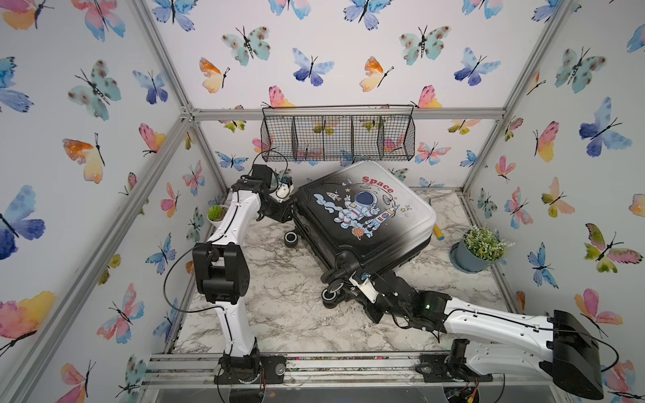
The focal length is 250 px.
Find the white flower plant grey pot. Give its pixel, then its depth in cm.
(481, 247), 84.6 cm
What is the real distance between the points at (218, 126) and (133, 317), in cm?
71.2
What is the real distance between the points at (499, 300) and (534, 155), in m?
0.511
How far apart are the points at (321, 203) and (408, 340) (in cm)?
52.5
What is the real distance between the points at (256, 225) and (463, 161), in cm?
97.0
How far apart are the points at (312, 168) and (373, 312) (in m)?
0.710
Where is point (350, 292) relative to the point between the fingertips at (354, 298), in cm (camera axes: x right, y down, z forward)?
-1.2, -1.8, -0.4
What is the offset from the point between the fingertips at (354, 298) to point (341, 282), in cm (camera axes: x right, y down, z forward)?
-4.1, -6.2, -5.5
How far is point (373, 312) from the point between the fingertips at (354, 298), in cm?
10.5
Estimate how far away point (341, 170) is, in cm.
98.4
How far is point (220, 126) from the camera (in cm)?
101.0
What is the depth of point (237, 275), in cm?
51.5
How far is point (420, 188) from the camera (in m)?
1.265
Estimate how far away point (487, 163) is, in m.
1.110
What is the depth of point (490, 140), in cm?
102.9
